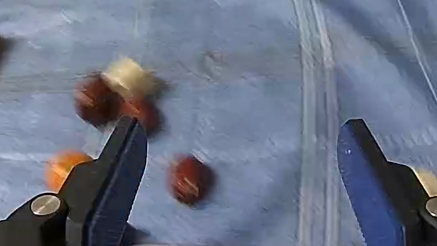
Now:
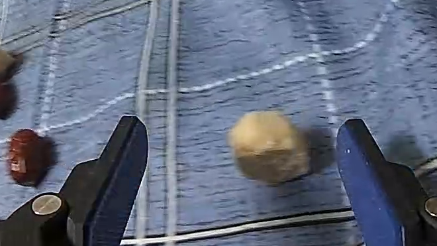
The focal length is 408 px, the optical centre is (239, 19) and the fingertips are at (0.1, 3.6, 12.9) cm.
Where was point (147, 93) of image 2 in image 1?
[312, 144]
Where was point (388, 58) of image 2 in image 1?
out of view
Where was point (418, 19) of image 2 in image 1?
out of view
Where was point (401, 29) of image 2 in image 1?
out of view
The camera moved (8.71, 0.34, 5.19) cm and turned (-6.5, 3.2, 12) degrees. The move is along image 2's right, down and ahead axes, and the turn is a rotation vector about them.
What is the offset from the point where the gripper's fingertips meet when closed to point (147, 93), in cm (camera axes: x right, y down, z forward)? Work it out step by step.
In image 1: (312, 144)
Lens distortion: small
Corrected for the turn = (312, 144) rotated by (6.5, -3.2, -12) degrees = (306, 79)
Shift in x = 306 - 147 = 159 px
Pixels from centre = 306 - 239 = 67 px
Depth = (focal length * move right - pixels from centre * move ahead) / shift = (408 * 8.71 - 67 * 5.19) / 159 = (3553.68 - 347.73) / 159 = 3205.95 / 159 = 20.2 cm
Right of the camera ~ -4.7 cm
Down from the camera ~ 3.7 cm
From the fingertips = (right, down, depth) - fingertips = (-4.7, 3.7, 20.2) - (0.1, 3.6, 12.9) = (-4.8, 0.1, 7.3) cm
Would closing now pinch that exact spot? no
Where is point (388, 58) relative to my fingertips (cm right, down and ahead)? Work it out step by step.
In image 1: out of view, so can't triangulate
Depth ~ 15.1 cm
Right of the camera ~ 5.8 cm
Down from the camera ~ 1.5 cm
From the fingertips = (right, down, depth) - fingertips = (5.8, 1.5, 15.1) - (0.1, 3.6, 12.9) = (5.7, -2.1, 2.2) cm
Would closing now pinch that exact spot? no
